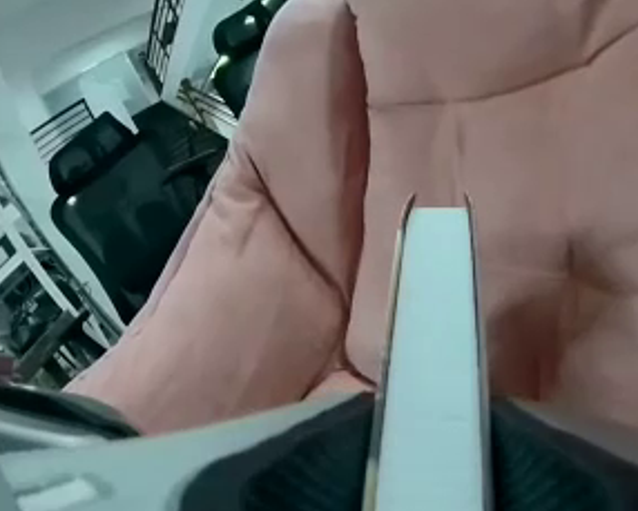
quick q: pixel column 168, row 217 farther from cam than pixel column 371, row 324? Yes
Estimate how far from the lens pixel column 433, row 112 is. 27.7 centimeters
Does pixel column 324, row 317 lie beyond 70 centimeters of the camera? No
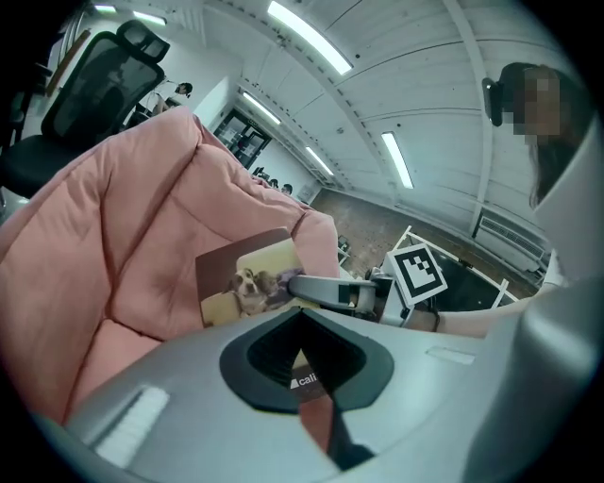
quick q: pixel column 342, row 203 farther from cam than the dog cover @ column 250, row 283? Yes
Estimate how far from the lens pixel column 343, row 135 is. 286.7 centimeters
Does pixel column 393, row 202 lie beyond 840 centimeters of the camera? No
